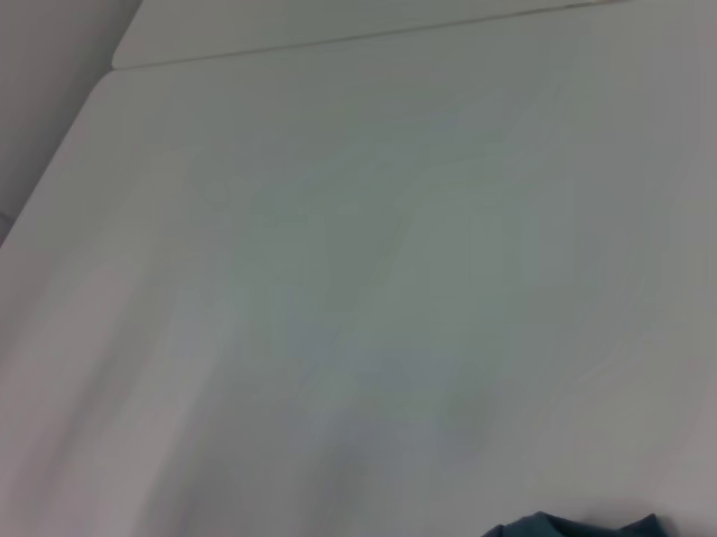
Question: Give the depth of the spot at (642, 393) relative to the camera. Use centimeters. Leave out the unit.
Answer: 27.9

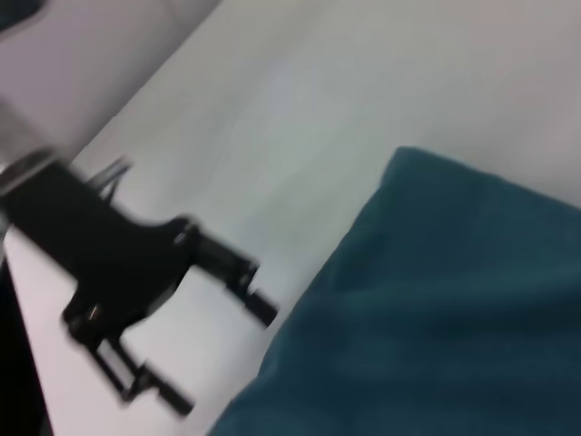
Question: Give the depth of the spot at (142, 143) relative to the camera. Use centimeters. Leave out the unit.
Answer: 66.9

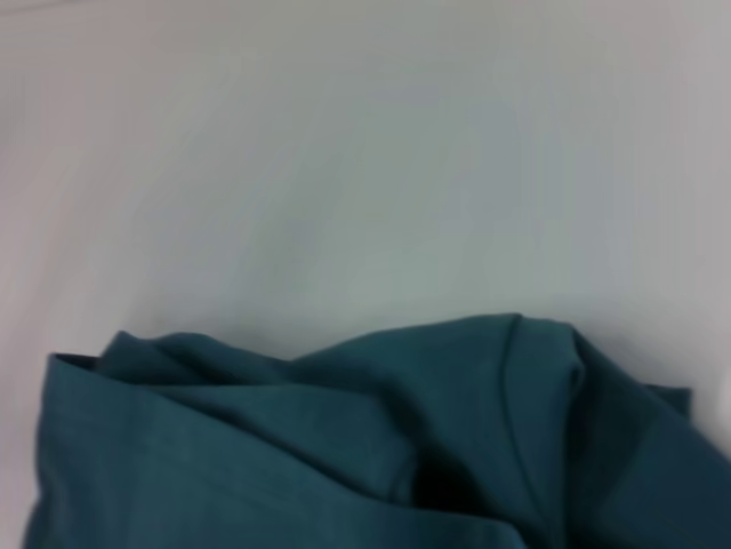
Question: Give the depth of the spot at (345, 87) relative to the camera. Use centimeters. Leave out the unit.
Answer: 36.6

